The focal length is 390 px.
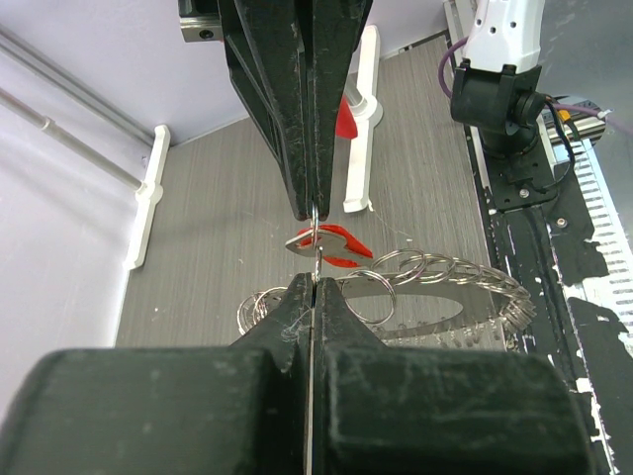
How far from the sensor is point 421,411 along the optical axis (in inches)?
1.24

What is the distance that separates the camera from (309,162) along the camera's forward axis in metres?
0.14

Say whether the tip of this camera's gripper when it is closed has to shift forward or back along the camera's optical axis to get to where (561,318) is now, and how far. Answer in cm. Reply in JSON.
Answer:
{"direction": "forward", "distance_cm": 26.4}

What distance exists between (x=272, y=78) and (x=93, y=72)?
84.7 centimetres

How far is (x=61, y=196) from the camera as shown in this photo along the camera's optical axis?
0.75 m

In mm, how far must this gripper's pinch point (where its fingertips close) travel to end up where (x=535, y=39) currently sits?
373

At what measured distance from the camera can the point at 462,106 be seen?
424mm

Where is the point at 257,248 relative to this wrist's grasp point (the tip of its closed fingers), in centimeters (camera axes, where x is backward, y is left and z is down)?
(-51.7, 9.9, -0.1)

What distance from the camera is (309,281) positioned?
13.5 centimetres

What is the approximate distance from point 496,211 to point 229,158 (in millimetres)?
524

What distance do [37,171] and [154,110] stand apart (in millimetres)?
281

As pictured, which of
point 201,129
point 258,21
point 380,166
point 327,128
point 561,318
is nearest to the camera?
point 258,21

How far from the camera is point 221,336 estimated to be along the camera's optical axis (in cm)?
63.6

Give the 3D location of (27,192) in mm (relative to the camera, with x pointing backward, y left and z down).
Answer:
(-699, 530, -86)

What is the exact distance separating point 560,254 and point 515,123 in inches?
6.17

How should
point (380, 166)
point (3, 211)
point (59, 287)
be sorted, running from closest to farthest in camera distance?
point (380, 166)
point (3, 211)
point (59, 287)

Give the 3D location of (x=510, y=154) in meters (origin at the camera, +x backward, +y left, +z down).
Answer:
(-0.491, -0.248, -0.108)

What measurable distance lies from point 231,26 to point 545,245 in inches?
17.04

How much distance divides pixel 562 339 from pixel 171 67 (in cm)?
80.5

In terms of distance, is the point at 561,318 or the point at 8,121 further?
the point at 8,121

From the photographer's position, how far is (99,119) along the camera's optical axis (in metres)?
0.86

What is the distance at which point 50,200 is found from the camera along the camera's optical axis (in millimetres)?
733

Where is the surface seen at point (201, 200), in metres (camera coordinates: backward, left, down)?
(-0.793, 0.237, -0.080)

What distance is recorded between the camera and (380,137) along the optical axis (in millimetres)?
625

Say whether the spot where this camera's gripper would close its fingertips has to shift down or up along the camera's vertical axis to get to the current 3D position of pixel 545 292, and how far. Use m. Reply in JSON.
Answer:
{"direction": "down", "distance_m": 0.043}

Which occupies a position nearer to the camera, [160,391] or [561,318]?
[160,391]
